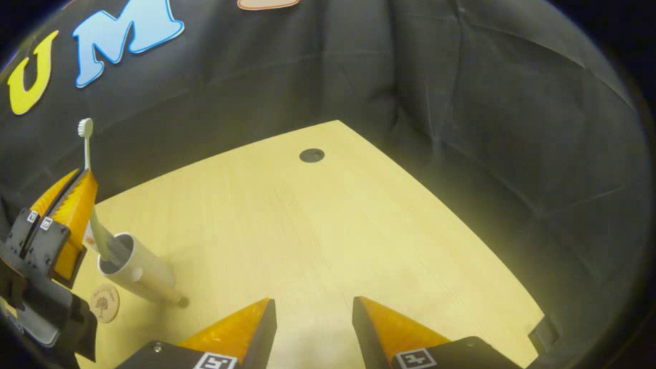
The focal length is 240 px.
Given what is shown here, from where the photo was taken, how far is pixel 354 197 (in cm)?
39.4

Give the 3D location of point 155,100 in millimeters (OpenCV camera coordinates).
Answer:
(-410, -243, 406)

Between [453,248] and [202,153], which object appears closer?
[453,248]

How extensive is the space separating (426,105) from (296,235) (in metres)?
0.460

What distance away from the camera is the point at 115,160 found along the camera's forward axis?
0.421m

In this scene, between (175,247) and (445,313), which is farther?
(175,247)

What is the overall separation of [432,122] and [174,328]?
0.679 metres

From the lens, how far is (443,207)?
360 millimetres

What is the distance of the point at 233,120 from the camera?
53.9 centimetres

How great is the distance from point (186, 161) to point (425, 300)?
0.630 meters

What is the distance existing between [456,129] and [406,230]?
0.987 ft

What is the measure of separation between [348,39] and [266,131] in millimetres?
381

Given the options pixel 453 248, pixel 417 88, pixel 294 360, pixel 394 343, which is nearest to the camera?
pixel 394 343

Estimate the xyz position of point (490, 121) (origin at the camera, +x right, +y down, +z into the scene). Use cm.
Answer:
(32.9, -14.9, 36.2)

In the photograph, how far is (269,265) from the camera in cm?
29.2

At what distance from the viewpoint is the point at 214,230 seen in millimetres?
349

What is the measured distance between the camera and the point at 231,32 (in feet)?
1.311

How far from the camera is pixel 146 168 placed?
480mm

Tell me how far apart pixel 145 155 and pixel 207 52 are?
342mm

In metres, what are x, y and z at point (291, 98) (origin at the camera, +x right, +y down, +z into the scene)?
(-0.096, -0.266, 0.580)

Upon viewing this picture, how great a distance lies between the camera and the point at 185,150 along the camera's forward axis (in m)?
0.515

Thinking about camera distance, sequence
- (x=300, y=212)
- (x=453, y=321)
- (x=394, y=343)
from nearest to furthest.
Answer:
(x=394, y=343), (x=453, y=321), (x=300, y=212)

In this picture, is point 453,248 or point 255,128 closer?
point 453,248
